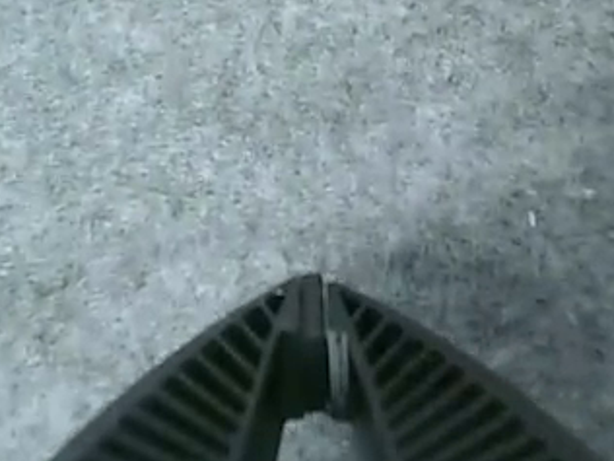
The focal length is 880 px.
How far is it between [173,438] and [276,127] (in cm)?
9.7

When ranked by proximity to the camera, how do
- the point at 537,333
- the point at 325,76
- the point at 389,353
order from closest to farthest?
the point at 389,353
the point at 537,333
the point at 325,76

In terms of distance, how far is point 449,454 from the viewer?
0.094 m

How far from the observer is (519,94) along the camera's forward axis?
0.181m

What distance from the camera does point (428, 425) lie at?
99mm

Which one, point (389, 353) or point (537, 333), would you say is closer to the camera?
point (389, 353)

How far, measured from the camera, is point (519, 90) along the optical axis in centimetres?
18.1

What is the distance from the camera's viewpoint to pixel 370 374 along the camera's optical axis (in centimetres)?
10.9

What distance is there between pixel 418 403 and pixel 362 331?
2.0cm

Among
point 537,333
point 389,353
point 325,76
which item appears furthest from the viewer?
point 325,76

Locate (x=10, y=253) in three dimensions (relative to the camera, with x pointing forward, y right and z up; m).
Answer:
(0.183, -0.059, -0.004)

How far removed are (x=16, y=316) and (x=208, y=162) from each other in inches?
1.87

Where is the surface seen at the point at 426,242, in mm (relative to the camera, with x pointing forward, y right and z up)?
(174, 24, -2)

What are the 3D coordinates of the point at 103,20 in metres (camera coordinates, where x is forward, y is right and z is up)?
(0.198, -0.046, 0.047)

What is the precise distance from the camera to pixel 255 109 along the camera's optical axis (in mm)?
187

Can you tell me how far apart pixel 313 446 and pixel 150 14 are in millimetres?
100

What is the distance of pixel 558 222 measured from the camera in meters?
0.171

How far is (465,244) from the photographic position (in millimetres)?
173

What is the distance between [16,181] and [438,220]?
88mm

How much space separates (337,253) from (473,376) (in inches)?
2.86

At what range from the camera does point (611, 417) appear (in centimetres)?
16.0

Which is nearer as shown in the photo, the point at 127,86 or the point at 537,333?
the point at 537,333
